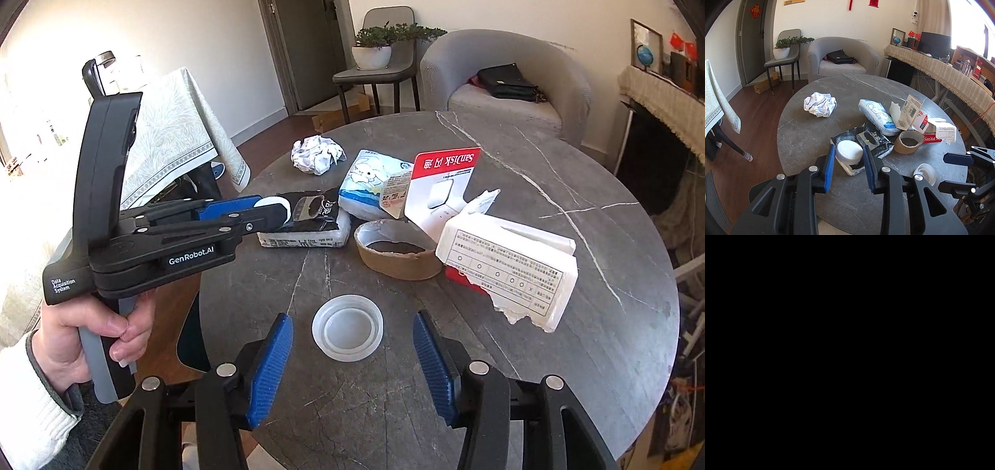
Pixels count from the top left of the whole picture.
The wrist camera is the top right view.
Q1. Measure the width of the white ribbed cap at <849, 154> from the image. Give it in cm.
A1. about 2.9 cm

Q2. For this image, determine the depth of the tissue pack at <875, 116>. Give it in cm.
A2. about 16.3 cm

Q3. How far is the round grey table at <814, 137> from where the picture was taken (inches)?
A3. about 6.4 in

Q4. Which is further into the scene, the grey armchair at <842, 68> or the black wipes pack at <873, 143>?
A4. the grey armchair

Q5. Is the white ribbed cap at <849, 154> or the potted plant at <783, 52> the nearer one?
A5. the white ribbed cap

